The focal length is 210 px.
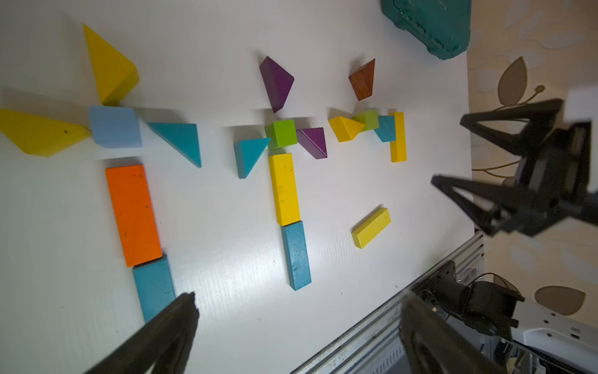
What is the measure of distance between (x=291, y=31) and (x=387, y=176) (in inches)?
11.33

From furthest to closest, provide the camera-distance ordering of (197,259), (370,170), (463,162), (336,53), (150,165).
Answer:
1. (463,162)
2. (370,170)
3. (336,53)
4. (197,259)
5. (150,165)

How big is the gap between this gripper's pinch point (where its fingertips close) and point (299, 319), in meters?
0.260

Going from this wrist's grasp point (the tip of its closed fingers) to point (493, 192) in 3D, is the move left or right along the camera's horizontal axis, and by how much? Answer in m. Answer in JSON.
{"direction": "right", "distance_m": 0.192}

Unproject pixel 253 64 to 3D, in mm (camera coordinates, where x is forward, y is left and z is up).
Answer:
(268, 57, 147)

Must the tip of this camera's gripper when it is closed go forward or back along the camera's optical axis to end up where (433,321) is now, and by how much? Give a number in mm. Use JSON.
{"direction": "back", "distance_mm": 20}

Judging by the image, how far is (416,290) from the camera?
469 millimetres

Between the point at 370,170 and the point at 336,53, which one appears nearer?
the point at 336,53

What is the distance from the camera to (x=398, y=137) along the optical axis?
403 millimetres

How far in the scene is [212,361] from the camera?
0.252 m

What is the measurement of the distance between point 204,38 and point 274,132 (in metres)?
0.125

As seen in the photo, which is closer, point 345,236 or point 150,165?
point 150,165

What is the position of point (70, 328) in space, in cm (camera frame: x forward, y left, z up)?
(18.9, 20.7, -12.1)

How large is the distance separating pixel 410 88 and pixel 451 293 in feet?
1.369

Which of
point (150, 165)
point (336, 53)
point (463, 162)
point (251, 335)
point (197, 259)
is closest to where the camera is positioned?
point (150, 165)

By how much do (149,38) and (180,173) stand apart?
0.130 meters

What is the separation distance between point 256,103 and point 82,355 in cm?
29.8

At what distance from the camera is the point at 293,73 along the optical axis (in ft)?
0.975

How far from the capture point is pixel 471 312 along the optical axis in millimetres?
398

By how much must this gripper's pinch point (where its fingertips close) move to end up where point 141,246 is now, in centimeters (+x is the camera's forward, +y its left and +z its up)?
(10.7, 15.2, -0.4)

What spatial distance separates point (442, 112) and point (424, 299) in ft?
1.358

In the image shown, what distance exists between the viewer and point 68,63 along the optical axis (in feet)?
0.601

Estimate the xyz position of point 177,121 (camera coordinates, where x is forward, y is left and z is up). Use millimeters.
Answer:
(227, 131, 66)

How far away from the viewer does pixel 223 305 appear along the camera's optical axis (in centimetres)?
25.7

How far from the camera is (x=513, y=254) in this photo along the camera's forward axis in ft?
2.024

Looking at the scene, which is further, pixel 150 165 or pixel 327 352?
pixel 327 352

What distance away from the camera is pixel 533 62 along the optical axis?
0.520 meters
